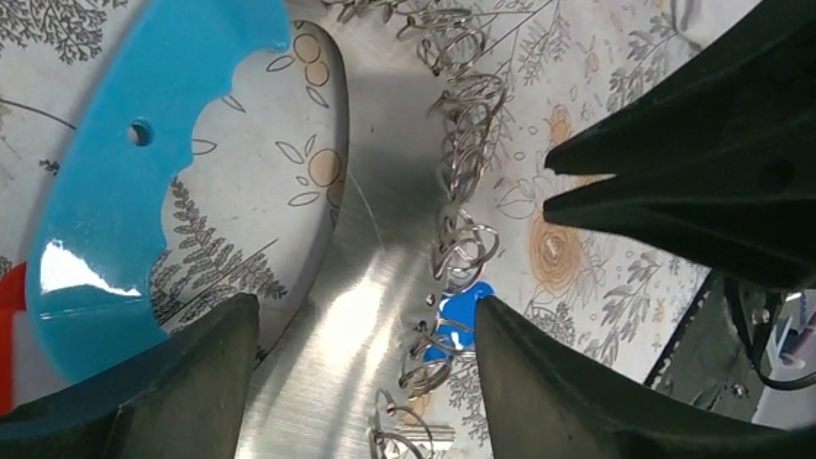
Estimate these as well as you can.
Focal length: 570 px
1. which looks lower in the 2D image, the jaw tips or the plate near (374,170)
the jaw tips
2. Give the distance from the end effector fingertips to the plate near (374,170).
2.2 inches
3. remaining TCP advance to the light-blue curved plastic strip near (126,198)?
0.4 inches
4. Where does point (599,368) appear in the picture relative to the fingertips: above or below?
below
